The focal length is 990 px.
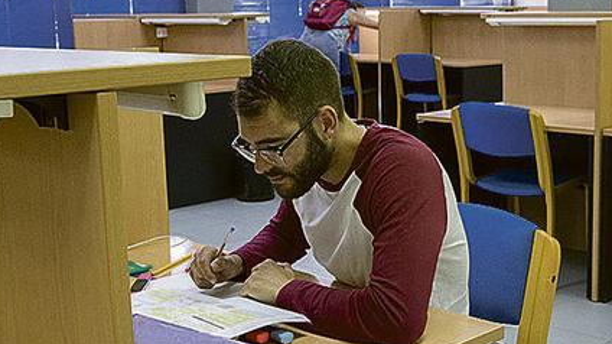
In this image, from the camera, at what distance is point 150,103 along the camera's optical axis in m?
1.04

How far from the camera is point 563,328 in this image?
11.2 feet

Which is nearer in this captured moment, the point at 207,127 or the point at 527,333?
the point at 527,333

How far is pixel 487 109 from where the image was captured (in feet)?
12.7

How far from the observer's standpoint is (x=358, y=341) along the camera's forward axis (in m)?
1.38

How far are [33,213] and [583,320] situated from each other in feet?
9.26

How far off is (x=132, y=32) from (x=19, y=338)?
17.0ft

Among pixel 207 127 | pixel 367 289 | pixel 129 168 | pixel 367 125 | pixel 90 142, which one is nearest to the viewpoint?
pixel 90 142

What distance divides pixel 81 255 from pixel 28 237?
0.12 m

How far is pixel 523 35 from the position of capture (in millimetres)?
4491

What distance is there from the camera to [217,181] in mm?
6003

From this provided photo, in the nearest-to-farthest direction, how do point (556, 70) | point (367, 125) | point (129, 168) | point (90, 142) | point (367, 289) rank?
point (90, 142), point (367, 289), point (367, 125), point (129, 168), point (556, 70)

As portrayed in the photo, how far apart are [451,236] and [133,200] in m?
0.76

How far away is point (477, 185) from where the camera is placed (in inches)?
160

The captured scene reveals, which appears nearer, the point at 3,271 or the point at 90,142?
the point at 90,142

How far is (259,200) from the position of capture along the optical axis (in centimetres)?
593

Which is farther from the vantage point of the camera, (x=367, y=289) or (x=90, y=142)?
(x=367, y=289)

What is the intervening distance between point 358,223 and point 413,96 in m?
4.95

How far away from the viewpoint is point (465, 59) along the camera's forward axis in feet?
21.3

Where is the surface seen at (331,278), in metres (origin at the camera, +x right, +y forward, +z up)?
(0.05, 1.80, -0.19)

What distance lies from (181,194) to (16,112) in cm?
487

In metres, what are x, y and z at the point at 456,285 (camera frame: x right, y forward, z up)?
(0.27, 1.74, -0.20)

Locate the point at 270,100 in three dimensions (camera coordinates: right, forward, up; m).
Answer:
(-0.05, 1.52, 0.11)
